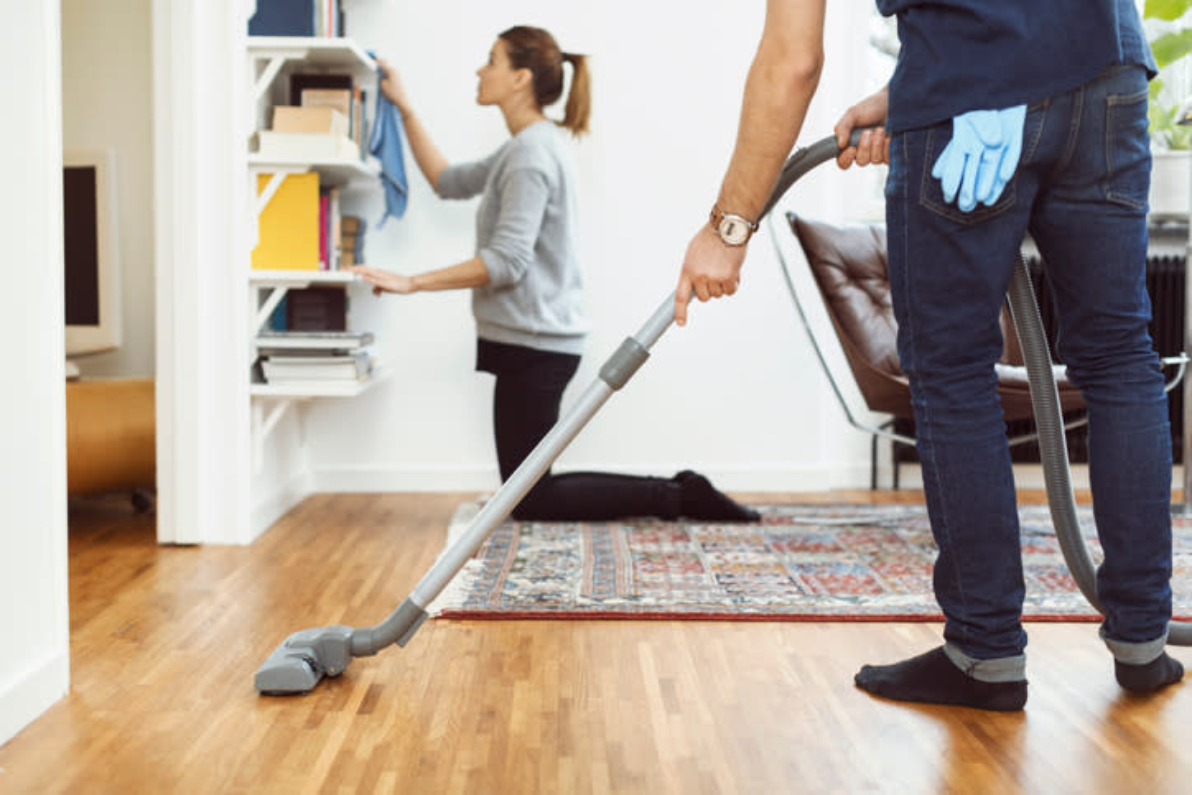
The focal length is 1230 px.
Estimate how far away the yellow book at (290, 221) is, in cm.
283.8
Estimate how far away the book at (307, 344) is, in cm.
283.8
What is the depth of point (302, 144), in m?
2.783
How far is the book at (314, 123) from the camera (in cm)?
282.0
